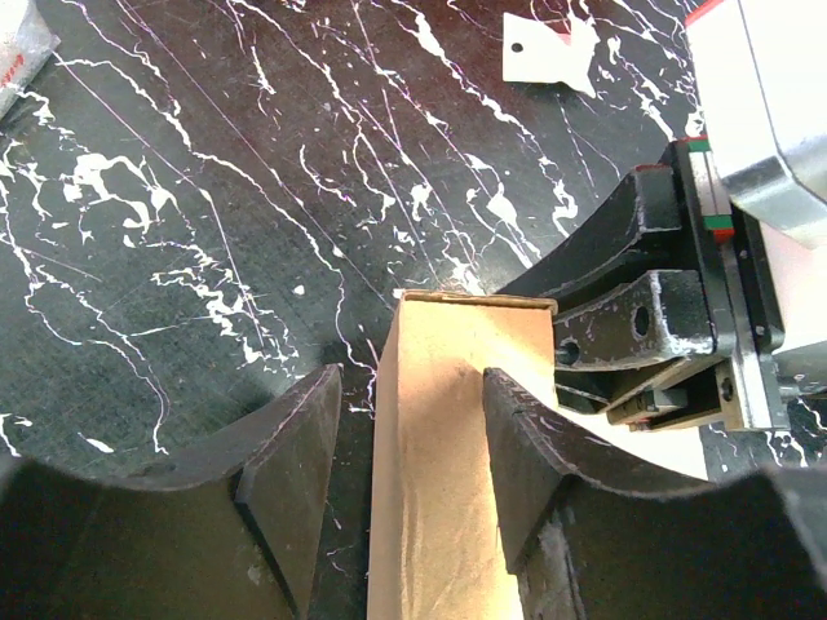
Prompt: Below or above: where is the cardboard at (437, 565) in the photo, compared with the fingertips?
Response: below

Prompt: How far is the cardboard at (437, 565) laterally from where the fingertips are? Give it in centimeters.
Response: right by 0.8

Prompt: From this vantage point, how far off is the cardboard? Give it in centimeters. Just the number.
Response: 13.7

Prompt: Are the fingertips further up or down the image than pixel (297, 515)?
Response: up

